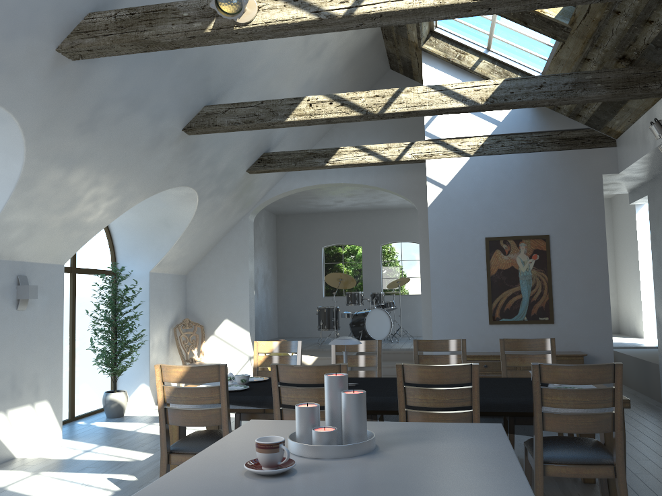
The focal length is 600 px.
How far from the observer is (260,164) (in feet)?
25.8

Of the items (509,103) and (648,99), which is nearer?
(509,103)

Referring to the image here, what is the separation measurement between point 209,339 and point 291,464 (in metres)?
7.59

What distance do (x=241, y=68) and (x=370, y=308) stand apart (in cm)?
668

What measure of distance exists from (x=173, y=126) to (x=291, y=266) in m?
8.67

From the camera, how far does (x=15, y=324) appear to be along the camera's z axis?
5.52 meters

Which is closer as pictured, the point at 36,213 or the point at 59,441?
the point at 36,213

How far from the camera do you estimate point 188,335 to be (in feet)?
30.1

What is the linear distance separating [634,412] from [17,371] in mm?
6581

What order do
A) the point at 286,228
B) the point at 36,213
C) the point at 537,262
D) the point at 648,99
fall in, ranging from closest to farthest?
the point at 36,213 < the point at 648,99 < the point at 537,262 < the point at 286,228

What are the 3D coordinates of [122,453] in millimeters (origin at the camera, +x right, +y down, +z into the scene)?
(-1935, 1910, 5514)

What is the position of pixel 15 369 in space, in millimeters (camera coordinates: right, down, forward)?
(-2918, 1126, 5492)

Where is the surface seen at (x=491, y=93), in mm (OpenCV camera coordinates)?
(1447, -1392, 5409)

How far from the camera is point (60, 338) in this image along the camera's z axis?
6.17 meters

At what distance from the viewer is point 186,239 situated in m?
8.16

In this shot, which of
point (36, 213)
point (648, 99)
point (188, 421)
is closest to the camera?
point (188, 421)

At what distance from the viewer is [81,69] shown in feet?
14.2

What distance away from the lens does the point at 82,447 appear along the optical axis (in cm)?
581

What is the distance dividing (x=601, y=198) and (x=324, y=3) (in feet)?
15.5

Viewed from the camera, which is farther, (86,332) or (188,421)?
(86,332)

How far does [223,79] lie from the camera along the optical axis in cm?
580

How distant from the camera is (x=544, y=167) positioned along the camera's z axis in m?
7.17

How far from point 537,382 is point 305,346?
27.2 feet
